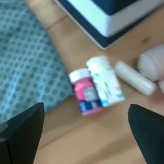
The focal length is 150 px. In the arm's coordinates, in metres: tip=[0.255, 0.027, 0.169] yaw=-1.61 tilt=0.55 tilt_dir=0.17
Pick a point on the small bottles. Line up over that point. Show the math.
Small bottles: pixel (98, 88)
Going straight down, the gripper lands at: (89, 110)
Gap right in the image ≈ 0.016 m
Gap up in the image ≈ 0.036 m
Image right, in the arm's axes = (cos(yaw), sin(yaw)) = (cos(-1.61), sin(-1.61)) = (-0.039, -0.999)
Image up, in the arm's axes = (-sin(yaw), cos(yaw)) = (0.999, -0.039)
Move = gap right × image right + gap up × image up = 0.016 × (-0.039, -0.999) + 0.036 × (0.999, -0.039) = (0.035, -0.017) m
Goal = tip + move = (0.255, 0.027) + (0.035, -0.017) = (0.290, 0.010) m
Length of the move = √(0.035² + (-0.017)²) = 0.039 m
Lined up to begin with (within 0.02 m)? 0.039 ≥ 0.02, so no
